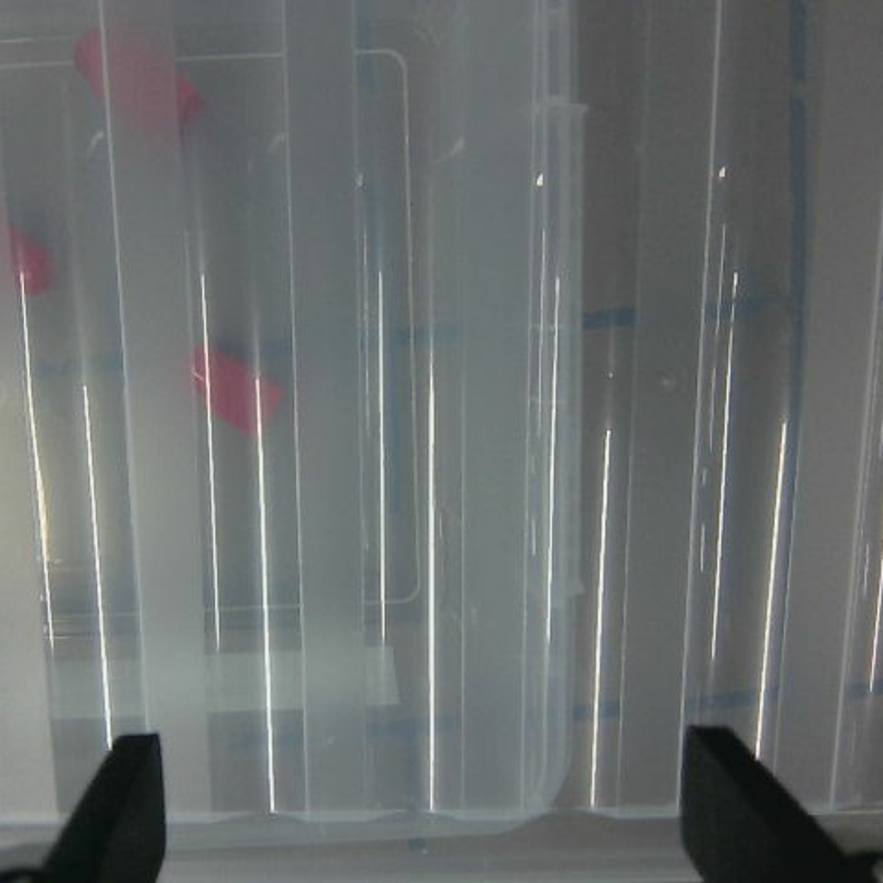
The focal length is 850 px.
Q: What's the lateral misalignment of the small red plastic block at x=227, y=381 relative to the jaws?
A: 6.0 cm to the left
Q: how much further forward from the jaw tips to the small red plastic block at x=227, y=381
A: About 16.0 cm
Q: In the tool frame, where vertically is the small red plastic block at x=227, y=381 compared with the gripper's line of pointing?
A: 6.6 cm up
